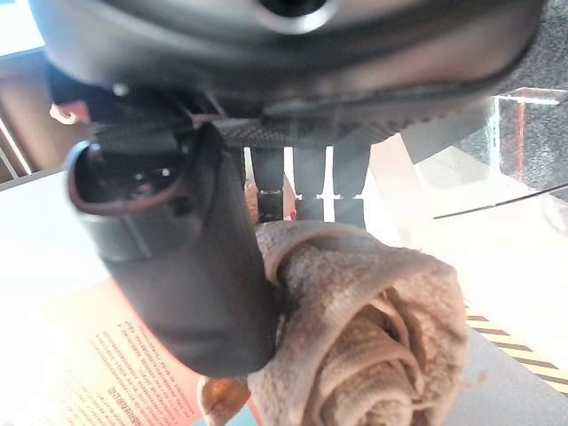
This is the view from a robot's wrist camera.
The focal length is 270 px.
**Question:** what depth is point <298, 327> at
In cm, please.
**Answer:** The camera is 9.2 centimetres from point <298, 327>.

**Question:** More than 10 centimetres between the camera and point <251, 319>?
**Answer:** No

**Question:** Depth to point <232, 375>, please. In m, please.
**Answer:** Depth: 0.088 metres.

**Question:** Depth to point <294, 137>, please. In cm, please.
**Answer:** It's about 7.9 centimetres away.

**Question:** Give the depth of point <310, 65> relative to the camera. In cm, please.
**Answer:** The camera is 4.9 centimetres from point <310, 65>.

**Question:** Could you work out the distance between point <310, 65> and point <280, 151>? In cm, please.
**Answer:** Best guess: 7.6 centimetres.

